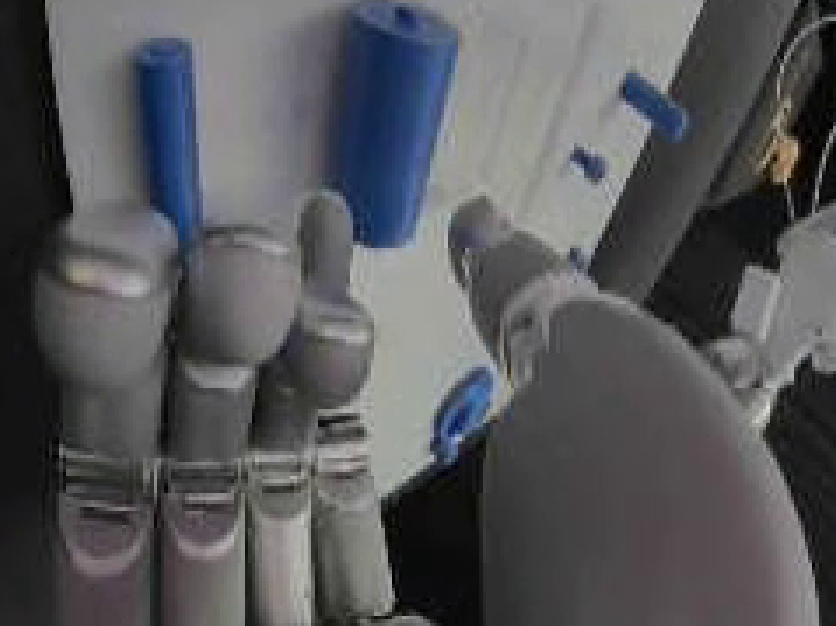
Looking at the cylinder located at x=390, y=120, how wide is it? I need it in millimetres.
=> Approximately 32 mm
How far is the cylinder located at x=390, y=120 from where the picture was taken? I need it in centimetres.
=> Approximately 12.8 cm
